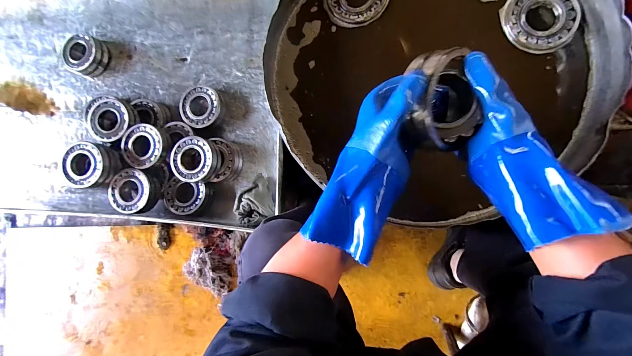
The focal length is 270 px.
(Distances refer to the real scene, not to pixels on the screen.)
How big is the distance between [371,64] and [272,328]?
47.7cm

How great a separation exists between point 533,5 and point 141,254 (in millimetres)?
1148

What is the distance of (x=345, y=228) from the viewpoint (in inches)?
11.26

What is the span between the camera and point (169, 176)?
716 millimetres

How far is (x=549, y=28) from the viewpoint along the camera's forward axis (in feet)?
1.562

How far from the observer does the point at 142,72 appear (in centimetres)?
74.5

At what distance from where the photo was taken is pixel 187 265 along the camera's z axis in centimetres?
81.0

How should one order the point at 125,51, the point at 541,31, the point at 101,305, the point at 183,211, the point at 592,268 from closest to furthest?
the point at 592,268 < the point at 541,31 < the point at 183,211 < the point at 125,51 < the point at 101,305

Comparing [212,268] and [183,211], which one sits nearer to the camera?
[183,211]

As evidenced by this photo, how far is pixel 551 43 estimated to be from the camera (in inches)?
18.70

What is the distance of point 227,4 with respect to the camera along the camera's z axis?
2.366 ft

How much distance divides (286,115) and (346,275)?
1.670ft

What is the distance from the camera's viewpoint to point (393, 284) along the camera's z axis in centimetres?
78.3

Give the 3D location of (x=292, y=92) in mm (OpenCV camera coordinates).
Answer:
(-46, -166, 525)

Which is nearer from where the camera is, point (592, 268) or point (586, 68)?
point (592, 268)

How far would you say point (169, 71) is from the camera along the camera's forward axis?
2.440 feet

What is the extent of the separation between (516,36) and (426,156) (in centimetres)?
26.3

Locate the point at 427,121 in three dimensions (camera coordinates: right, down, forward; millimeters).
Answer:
(123, -62, 299)

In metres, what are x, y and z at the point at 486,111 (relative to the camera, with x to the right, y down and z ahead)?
(0.189, -0.074, 0.300)

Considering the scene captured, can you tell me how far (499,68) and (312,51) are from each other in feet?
1.175

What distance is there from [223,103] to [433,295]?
0.778 metres

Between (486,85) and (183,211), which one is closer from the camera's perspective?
(486,85)

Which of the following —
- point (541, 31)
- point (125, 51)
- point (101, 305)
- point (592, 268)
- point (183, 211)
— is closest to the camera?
point (592, 268)
